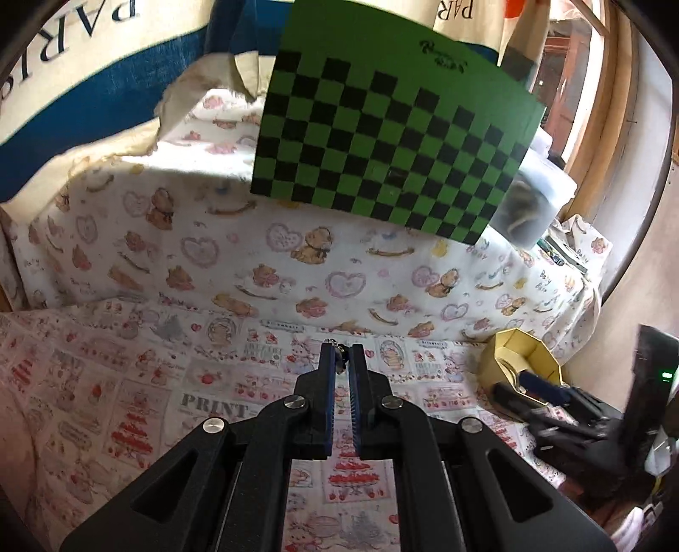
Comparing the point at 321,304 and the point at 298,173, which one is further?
the point at 321,304

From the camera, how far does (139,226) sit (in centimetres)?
17.2

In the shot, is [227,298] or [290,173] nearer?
[290,173]

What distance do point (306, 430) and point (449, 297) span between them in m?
0.225

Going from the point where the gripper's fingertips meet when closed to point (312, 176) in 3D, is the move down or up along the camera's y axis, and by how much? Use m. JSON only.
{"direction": "up", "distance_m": 0.099}

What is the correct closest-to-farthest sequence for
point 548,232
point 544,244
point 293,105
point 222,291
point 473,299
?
point 293,105 < point 222,291 < point 473,299 < point 544,244 < point 548,232

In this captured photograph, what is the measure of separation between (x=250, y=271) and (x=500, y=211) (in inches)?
10.42

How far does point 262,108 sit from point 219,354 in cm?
24.4

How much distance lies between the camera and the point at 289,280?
0.738 feet

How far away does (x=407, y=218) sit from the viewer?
170 mm

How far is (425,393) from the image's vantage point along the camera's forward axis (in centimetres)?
23.6

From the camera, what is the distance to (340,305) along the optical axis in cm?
25.3

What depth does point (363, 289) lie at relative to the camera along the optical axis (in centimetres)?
24.1

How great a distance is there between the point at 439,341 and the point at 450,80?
11.10 inches

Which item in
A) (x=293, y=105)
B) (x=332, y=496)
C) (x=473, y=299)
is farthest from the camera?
(x=473, y=299)

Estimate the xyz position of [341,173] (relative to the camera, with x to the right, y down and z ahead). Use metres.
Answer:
(0.002, -0.065, 0.145)

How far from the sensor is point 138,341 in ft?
0.610

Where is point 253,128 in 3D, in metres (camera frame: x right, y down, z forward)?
(-0.088, -0.162, 0.227)

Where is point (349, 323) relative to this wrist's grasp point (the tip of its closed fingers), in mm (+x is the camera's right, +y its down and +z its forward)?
(12, 7, 141)

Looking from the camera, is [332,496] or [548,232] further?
[548,232]

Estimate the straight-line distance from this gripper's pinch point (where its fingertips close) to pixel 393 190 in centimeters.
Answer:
10.3

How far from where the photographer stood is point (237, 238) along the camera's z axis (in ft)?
0.630

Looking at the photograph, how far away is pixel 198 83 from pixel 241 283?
167 mm

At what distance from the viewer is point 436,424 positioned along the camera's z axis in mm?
71

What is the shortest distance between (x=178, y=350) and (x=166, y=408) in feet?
0.191

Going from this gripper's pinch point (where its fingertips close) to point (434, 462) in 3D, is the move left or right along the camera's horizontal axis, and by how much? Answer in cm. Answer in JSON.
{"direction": "right", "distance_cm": 2.5}

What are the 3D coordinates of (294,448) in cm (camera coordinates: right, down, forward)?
(-1.3, 4.9, 6.6)
